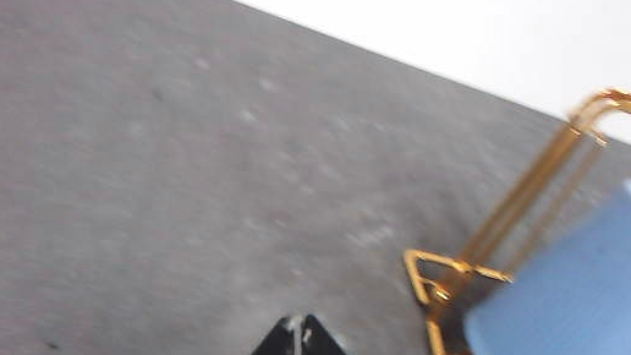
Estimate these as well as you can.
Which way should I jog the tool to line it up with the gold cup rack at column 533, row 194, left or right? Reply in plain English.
For alignment with the gold cup rack at column 533, row 194, the direction of travel is right.
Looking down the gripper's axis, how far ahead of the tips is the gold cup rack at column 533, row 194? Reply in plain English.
Along the tool axis, the gold cup rack at column 533, row 194 sits beyond the tool tip by 181 millimetres.
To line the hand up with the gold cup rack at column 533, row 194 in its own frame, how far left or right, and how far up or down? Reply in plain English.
To line the gripper up with the gold cup rack at column 533, row 194 in its own frame, it should move 128 millimetres to the right and 32 millimetres down.
